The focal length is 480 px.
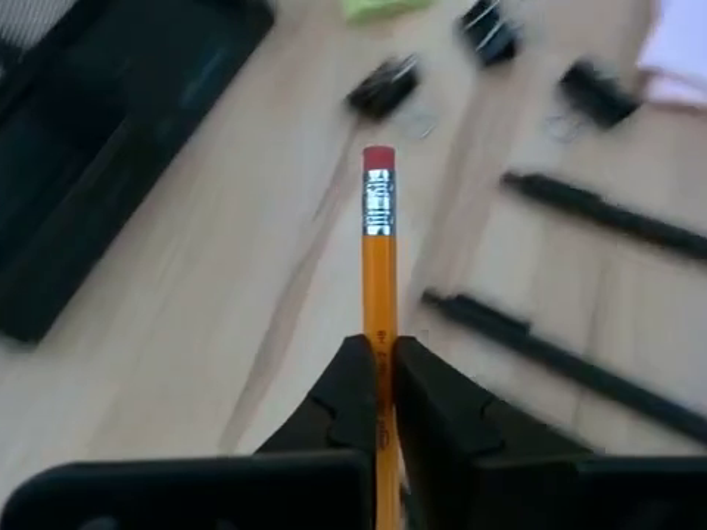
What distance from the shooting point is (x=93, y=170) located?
0.640ft

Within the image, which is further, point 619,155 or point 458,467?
point 619,155

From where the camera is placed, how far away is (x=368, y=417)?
0.222ft

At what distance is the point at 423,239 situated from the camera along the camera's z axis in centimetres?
20.2

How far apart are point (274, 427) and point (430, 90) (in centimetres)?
17.0

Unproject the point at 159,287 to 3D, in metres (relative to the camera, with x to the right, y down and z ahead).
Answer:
(-0.081, 0.010, 0.197)

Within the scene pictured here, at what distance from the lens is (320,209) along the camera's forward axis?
20.9 centimetres

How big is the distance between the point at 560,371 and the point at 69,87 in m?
0.231

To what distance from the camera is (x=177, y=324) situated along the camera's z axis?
19.1 centimetres

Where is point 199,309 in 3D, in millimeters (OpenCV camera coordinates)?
(-63, 18, 193)

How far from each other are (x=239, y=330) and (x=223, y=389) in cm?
2.4

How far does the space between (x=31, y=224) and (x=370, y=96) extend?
0.510ft

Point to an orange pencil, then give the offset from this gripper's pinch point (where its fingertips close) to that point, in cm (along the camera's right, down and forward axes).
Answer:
(377, 252), offset (-0.2, -2.3, -1.9)

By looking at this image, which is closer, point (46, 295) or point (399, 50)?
point (46, 295)

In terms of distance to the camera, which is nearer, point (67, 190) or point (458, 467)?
point (458, 467)

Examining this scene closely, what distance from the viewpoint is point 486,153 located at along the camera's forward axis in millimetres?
218

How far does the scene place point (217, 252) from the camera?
0.203 m

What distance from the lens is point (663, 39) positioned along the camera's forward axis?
8.96 inches
